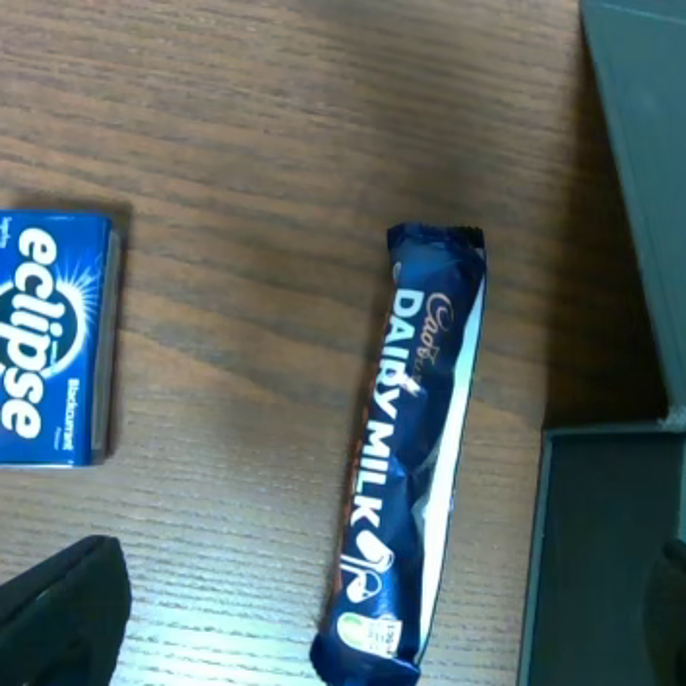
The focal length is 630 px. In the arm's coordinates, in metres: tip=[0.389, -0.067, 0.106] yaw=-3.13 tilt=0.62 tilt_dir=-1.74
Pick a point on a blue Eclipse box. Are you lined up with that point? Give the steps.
Blue Eclipse box: at (41, 338)
Where the gripper would land if it went straight down: (331, 504)
Error right in the picture ≈ -0.087 m
Error up in the picture ≈ 0.049 m
Picture right, in the arm's axes = (cos(yaw), sin(yaw)) = (cos(-3.13), sin(-3.13)) = (-1.000, -0.012)
Picture up, in the arm's axes = (-sin(yaw), cos(yaw)) = (0.012, -1.000)
Move = error right × picture right + error up × picture up = -0.087 × (-1.000, -0.012) + 0.049 × (0.012, -1.000) = (0.088, -0.048) m
Target = tip + move = (0.389, -0.067) + (0.088, -0.048) = (0.477, -0.115) m
Distance to move = √(0.088² + (-0.048)²) = 0.100 m
Lined up (within 0.02 m)? 0.100 ≥ 0.02, so no
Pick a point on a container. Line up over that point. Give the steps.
Container: at (597, 562)
Where the gripper would land if it went straight down: (331, 504)
Error right in the picture ≈ 0.071 m
Error up in the picture ≈ -0.012 m
Picture right, in the arm's axes = (cos(yaw), sin(yaw)) = (cos(-3.13), sin(-3.13)) = (-1.000, -0.012)
Picture up, in the arm's axes = (-sin(yaw), cos(yaw)) = (0.012, -1.000)
Move = error right × picture right + error up × picture up = 0.071 × (-1.000, -0.012) + (-0.012) × (0.012, -1.000) = (-0.071, 0.011) m
Target = tip + move = (0.389, -0.067) + (-0.071, 0.011) = (0.318, -0.056) m
Distance to move = √((-0.071)² + 0.011²) = 0.072 m
Lined up before moving (within 0.02 m)? 0.072 ≥ 0.02, so no
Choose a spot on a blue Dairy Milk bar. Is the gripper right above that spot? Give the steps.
Blue Dairy Milk bar: at (411, 456)
Where the gripper would land if it went straight down: (331, 504)
Error right in the picture ≈ 0.022 m
Error up in the picture ≈ 0.017 m
Picture right, in the arm's axes = (cos(yaw), sin(yaw)) = (cos(-3.13), sin(-3.13)) = (-1.000, -0.012)
Picture up, in the arm's axes = (-sin(yaw), cos(yaw)) = (0.012, -1.000)
Move = error right × picture right + error up × picture up = 0.022 × (-1.000, -0.012) + 0.017 × (0.012, -1.000) = (-0.022, -0.017) m
Target = tip + move = (0.389, -0.067) + (-0.022, -0.017) = (0.367, -0.084) m
Distance to move = √((-0.022)² + (-0.017)²) = 0.028 m
Lined up (within 0.02 m)? 0.028 ≥ 0.02, so no
